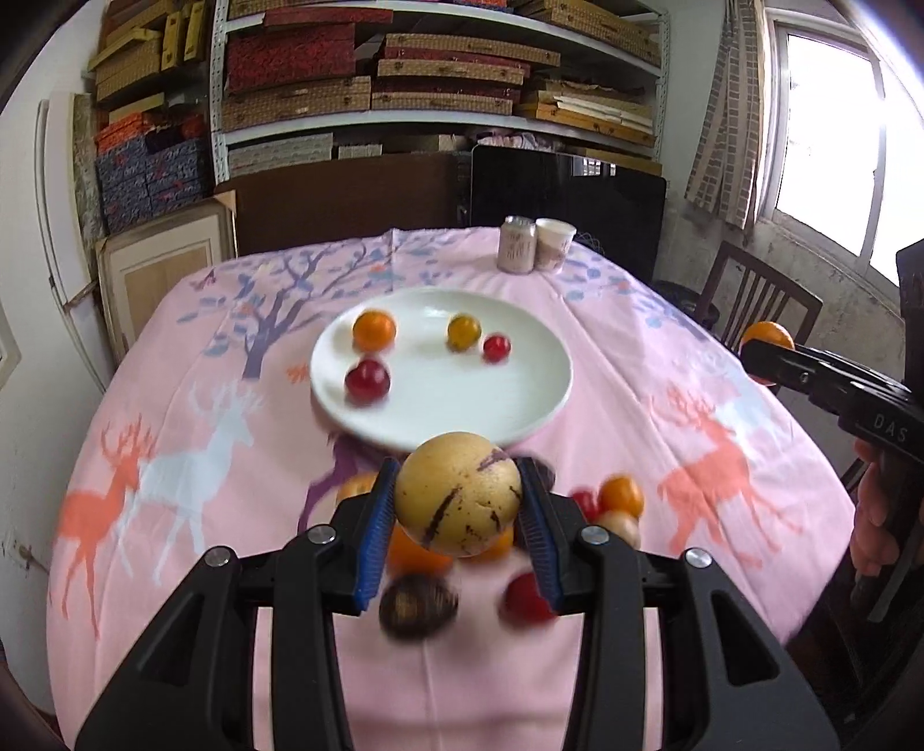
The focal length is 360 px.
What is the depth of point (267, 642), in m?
0.153
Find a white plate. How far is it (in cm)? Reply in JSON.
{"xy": [440, 389], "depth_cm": 34.4}
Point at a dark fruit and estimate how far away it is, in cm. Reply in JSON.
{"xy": [367, 382], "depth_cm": 30.0}
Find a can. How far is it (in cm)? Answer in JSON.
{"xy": [518, 230], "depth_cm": 54.9}
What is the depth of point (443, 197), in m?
1.203
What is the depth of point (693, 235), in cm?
131.7
